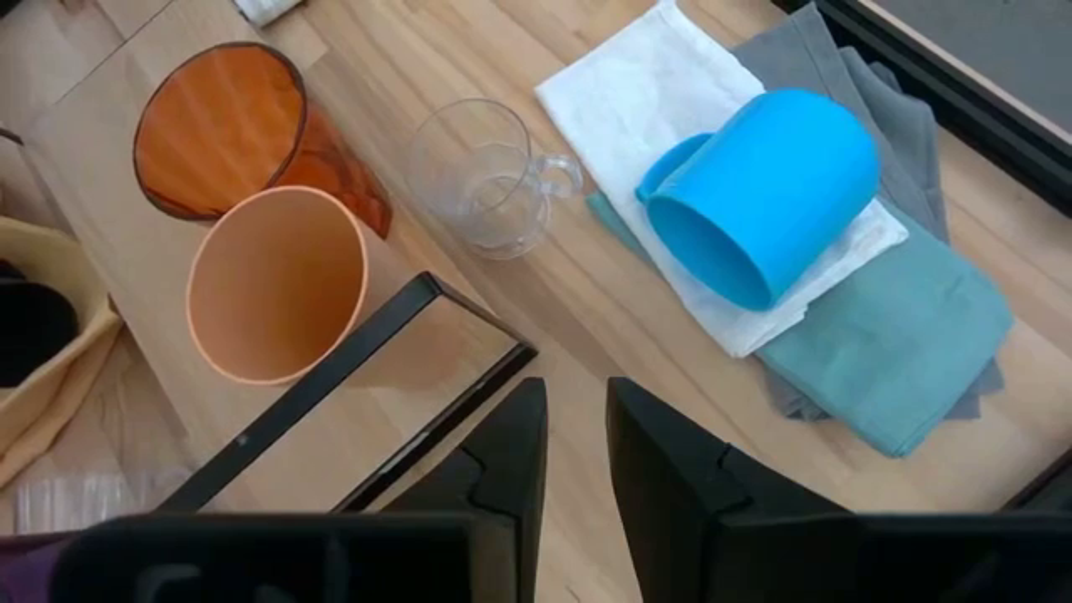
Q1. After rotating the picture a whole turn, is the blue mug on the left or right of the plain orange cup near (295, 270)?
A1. right

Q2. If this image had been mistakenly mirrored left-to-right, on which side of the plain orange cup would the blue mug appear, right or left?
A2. left

